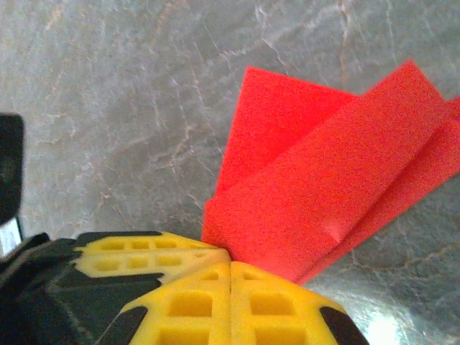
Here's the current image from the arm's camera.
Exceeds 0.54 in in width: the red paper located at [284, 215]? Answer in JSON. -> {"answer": true}
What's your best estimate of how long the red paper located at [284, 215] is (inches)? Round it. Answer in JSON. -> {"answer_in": 4}
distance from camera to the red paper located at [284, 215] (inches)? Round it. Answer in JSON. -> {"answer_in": 4}
